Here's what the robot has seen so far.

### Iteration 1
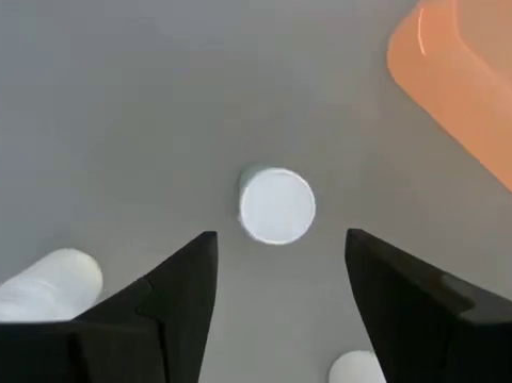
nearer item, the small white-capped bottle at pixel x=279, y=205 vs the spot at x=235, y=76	The small white-capped bottle at pixel x=279, y=205

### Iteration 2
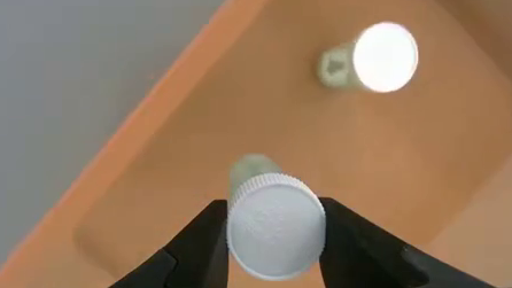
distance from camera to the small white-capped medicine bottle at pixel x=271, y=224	10.4cm

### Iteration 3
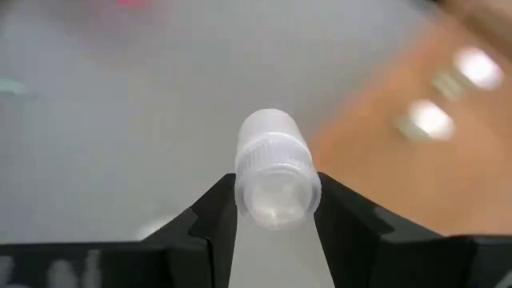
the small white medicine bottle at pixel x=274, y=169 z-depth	9.8cm
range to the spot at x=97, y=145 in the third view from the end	17.7cm
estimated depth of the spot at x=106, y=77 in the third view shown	39.4cm
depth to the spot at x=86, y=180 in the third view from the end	17.9cm
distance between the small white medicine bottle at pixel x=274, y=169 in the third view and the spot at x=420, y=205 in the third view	28.5cm
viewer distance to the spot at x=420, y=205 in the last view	30.4cm
